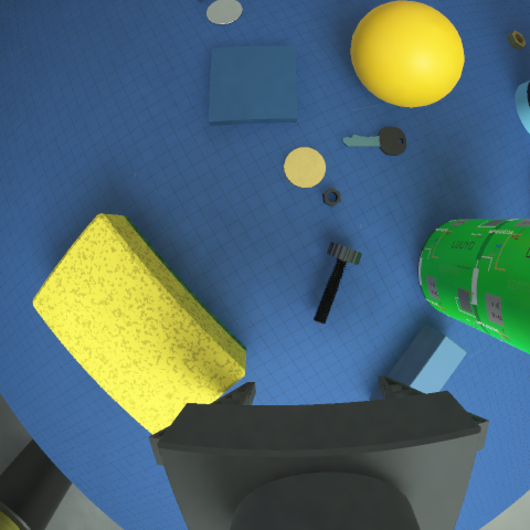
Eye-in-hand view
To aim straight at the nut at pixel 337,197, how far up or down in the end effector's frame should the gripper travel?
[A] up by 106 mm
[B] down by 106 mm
[A] up by 106 mm
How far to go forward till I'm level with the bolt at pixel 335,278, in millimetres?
16 mm
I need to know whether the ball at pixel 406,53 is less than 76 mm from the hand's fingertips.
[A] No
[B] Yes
[A] No
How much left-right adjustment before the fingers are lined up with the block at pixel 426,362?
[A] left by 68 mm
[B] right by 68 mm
[B] right by 68 mm
